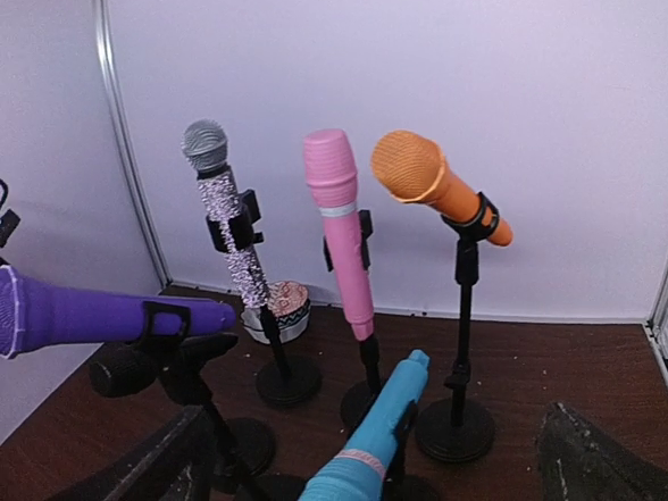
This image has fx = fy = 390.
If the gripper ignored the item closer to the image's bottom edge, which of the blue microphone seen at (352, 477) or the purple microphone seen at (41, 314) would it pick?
the purple microphone
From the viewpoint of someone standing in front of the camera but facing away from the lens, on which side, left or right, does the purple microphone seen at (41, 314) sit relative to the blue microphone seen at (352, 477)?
left
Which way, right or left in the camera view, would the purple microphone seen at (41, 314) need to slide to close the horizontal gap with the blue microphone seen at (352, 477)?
right
